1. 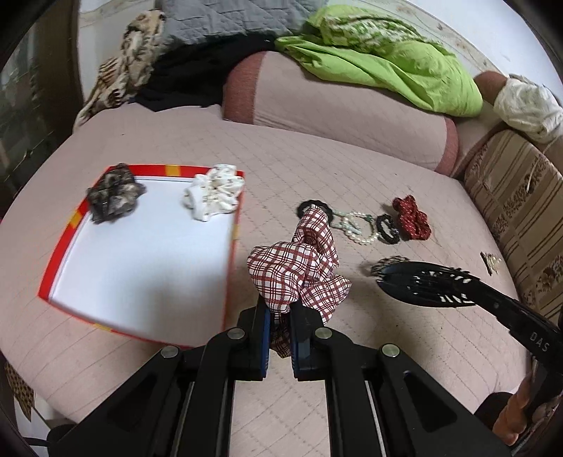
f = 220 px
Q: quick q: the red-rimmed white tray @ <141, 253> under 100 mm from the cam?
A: nope
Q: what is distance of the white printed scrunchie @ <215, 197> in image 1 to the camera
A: 278 mm
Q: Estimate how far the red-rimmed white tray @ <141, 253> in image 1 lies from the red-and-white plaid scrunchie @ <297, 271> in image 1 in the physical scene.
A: 224 mm
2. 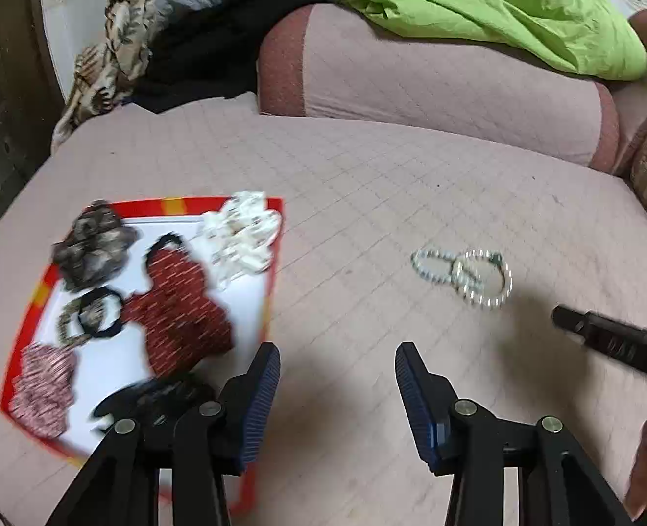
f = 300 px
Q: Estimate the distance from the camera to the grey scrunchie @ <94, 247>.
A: 234 mm
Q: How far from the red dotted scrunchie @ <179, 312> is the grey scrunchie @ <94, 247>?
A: 141 mm
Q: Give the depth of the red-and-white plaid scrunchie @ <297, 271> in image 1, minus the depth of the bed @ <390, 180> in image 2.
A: -243 mm
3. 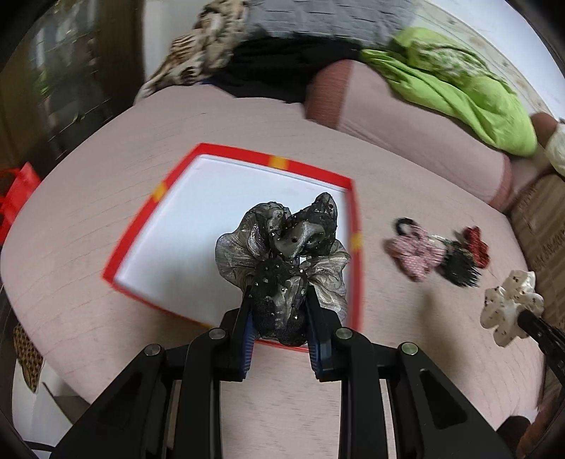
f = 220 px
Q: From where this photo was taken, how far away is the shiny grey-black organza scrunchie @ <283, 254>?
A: 114 mm
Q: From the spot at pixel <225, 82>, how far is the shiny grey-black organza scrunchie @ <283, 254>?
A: 695 mm
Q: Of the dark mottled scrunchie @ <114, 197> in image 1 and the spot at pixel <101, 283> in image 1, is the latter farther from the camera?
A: nope
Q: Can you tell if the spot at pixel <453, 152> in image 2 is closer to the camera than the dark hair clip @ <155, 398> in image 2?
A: nope
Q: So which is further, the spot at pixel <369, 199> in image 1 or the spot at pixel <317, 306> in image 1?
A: the spot at pixel <369, 199> in image 1
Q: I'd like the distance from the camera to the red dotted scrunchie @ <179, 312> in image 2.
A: 194 mm
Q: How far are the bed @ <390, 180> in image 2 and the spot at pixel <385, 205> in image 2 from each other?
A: 50 mm
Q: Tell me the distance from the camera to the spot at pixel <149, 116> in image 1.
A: 466 mm
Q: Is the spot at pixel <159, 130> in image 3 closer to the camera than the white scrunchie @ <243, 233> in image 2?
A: nope
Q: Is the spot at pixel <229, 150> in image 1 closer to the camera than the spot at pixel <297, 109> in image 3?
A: yep
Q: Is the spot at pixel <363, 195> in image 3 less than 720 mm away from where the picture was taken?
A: yep
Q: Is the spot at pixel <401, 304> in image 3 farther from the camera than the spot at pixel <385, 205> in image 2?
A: nope
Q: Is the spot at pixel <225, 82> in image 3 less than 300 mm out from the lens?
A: nope
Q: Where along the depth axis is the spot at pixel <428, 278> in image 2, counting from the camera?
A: 264 mm
